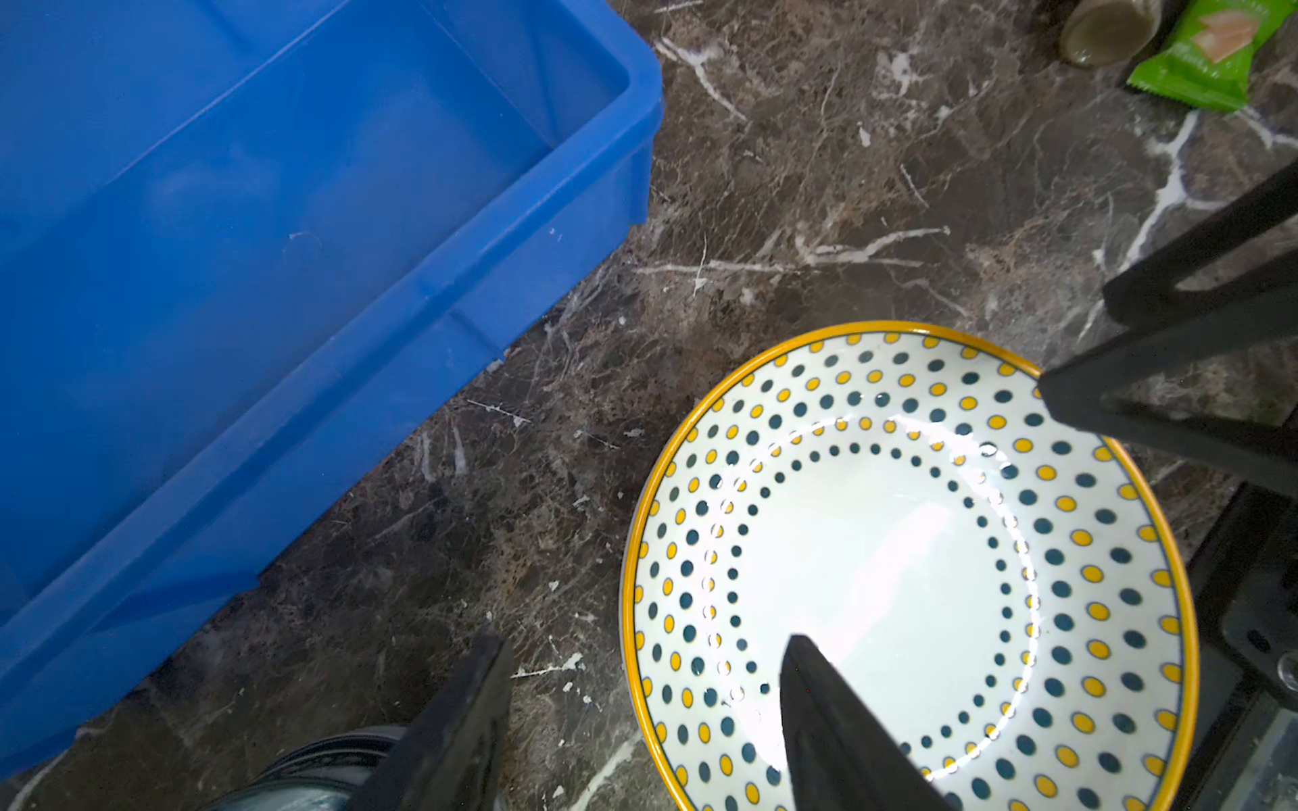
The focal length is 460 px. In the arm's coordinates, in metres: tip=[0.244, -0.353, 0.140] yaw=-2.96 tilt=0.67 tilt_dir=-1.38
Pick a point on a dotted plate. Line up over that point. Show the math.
Dotted plate: pixel (876, 505)
Spot straight below the gripper: (641, 596)
Gap right in the image ≈ 0.106 m
Gap up in the image ≈ 0.031 m
Image right, in the arm's axes = (cos(yaw), sin(yaw)) = (cos(-2.96), sin(-2.96)) = (-0.984, -0.181)
Image up, in the arm's axes = (-sin(yaw), cos(yaw)) = (0.181, -0.984)
Move = gap right * image right + gap up * image up = 0.106 * (-0.984, -0.181) + 0.031 * (0.181, -0.984) = (-0.099, -0.050) m
Target = tip + move = (0.244, -0.353) + (-0.099, -0.050) = (0.145, -0.403) m
Distance to move = sqrt((-0.099)^2 + (-0.050)^2) = 0.111 m
Already lined up (within 0.02 m)? 0.111 >= 0.02, so no
